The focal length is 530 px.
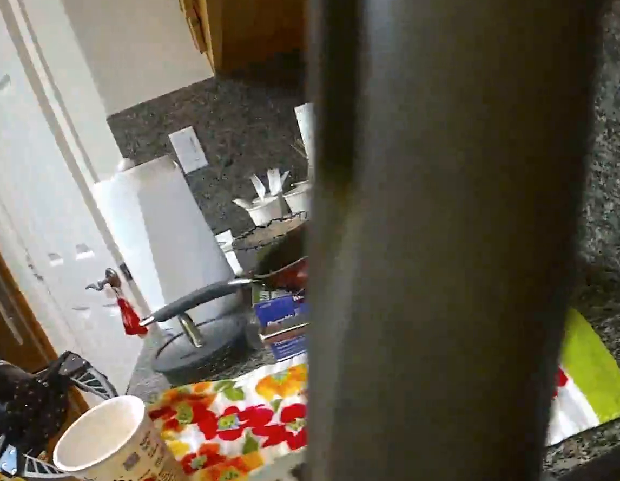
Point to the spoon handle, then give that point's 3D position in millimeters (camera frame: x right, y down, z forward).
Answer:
[446, 207], at (15, -4, 57)

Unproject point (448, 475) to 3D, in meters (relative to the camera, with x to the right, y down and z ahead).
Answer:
(0.016, 0.028, 0.060)

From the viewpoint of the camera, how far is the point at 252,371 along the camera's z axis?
0.662m

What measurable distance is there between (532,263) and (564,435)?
0.370m

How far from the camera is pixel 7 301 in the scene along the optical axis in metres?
2.196

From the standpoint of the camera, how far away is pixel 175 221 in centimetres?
90.8

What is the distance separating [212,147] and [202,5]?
28.28 inches

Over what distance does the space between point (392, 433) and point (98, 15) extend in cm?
162.6

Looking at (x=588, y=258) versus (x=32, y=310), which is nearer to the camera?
(x=588, y=258)

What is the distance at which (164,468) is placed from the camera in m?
0.470

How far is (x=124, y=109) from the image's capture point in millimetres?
1496

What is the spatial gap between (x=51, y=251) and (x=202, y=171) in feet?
2.530

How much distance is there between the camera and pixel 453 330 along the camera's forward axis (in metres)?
0.058

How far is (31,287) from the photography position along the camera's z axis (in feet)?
7.032

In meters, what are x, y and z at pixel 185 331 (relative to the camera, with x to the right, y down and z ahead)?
(-0.183, 0.130, 0.781)

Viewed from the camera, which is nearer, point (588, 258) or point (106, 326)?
point (588, 258)

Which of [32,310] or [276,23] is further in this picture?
[32,310]

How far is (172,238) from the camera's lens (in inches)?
35.40
